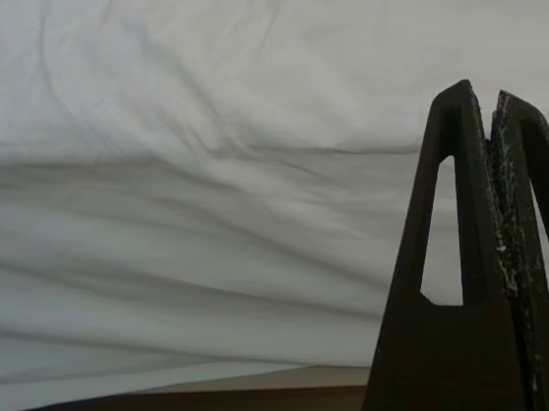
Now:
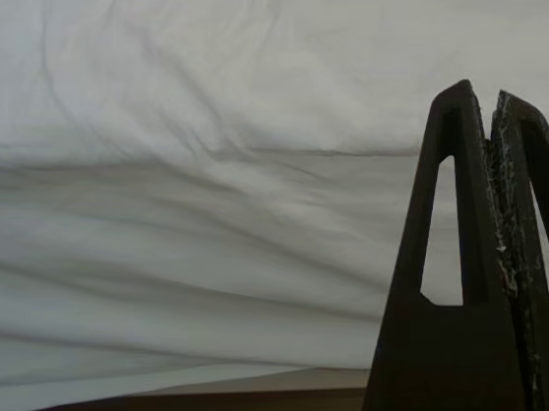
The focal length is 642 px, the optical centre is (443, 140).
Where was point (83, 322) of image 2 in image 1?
[82, 321]
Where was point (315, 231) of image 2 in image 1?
[314, 229]
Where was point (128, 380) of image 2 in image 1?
[127, 378]
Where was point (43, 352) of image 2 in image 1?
[42, 350]
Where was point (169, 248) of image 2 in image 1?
[168, 246]
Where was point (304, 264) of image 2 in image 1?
[303, 262]
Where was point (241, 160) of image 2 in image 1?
[240, 158]
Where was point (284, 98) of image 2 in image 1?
[283, 96]
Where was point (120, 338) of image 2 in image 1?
[119, 336]
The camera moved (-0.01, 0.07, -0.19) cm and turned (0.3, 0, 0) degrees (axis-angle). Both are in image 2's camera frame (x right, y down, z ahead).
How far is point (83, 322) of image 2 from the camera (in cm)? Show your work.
Match in image 1: (82, 321)
Lens distortion: small
Without the rotation = (82, 321) rotated by (-0.3, 0, 0) degrees = (81, 325)
Disparity in y = 325 - 322 = 3 px, too small to triangulate
Depth ~ 45.5 cm
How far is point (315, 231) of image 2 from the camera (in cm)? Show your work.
Match in image 1: (314, 229)
Lens distortion: small
Without the rotation = (314, 229) rotated by (-0.3, 0, 0) degrees = (314, 232)
Disparity in x = 314 - 315 = -1 px, too small to triangulate
Depth ~ 39.6 cm
